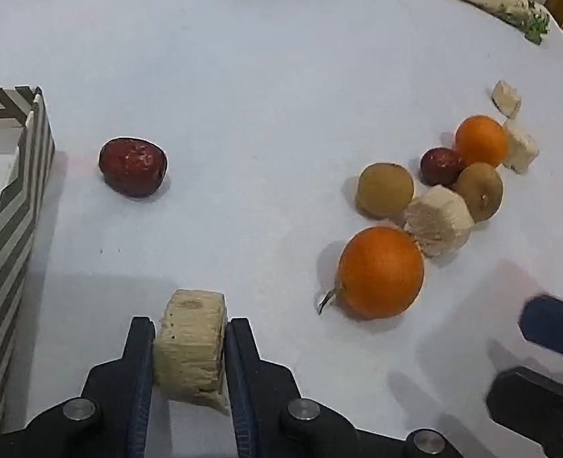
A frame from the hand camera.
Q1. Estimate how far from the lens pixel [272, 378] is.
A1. about 9.2 cm

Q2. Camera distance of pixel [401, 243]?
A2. about 13.9 cm

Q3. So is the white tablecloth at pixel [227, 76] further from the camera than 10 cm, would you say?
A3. yes

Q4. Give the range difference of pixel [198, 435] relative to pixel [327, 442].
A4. about 4.5 cm

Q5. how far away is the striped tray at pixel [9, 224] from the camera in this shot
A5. about 10.6 cm

